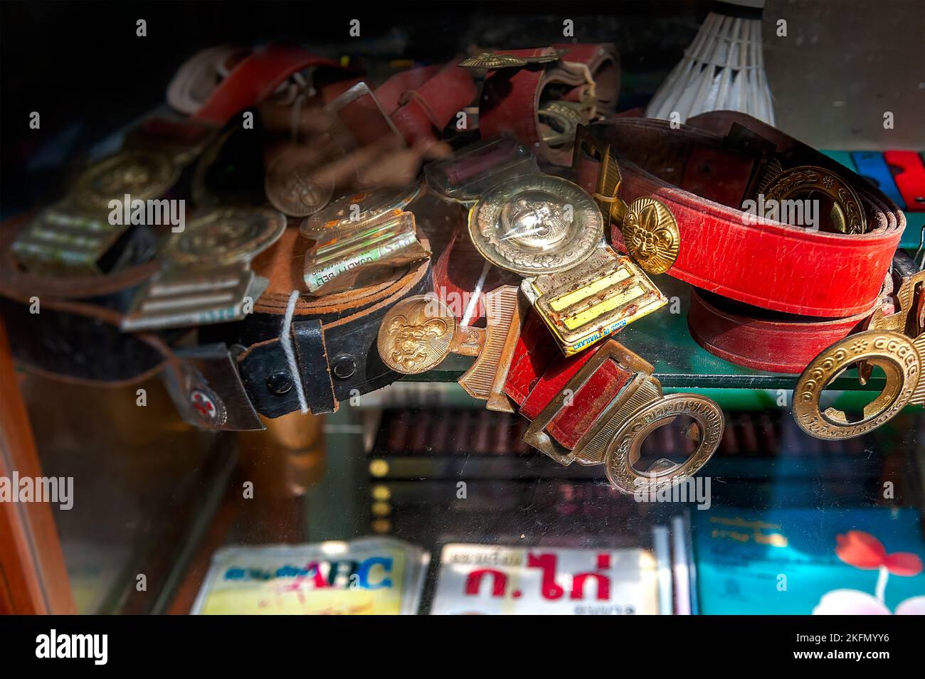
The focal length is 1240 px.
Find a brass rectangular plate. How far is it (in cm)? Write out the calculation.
Pixel: (194, 298)
Edge pixels: (122, 320), (267, 281)
Size in pixels = √((267 - 122)² + (320 - 281)²) = 150 px
Actual size ≈ 4.8 cm
Depth = focal length × actual size / size in pixels = 1240 × 4.8 / 150 = 39.7 cm
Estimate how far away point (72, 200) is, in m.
0.40
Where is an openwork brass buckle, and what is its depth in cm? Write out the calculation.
Pixel: (629, 425)
Edge pixels: (540, 414), (721, 436)
Size in pixels = √((721 - 540)² + (436 - 414)²) = 182 px
Actual size ≈ 6.4 cm
Depth = focal length × actual size / size in pixels = 1240 × 6.4 / 182 = 43.6 cm
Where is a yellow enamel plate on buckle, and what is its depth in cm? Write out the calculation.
Pixel: (593, 298)
Edge pixels: (537, 311), (654, 286)
Size in pixels = √((654 - 537)² + (311 - 286)²) = 120 px
Actual size ≈ 4.1 cm
Depth = focal length × actual size / size in pixels = 1240 × 4.1 / 120 = 42.4 cm
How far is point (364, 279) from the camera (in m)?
0.44
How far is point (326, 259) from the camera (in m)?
0.42
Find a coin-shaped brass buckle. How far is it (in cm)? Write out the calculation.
Pixel: (536, 225)
Edge pixels: (469, 225), (603, 225)
Size in pixels = 603 - 469 = 134 px
Actual size ≈ 4.7 cm
Depth = focal length × actual size / size in pixels = 1240 × 4.7 / 134 = 43.5 cm
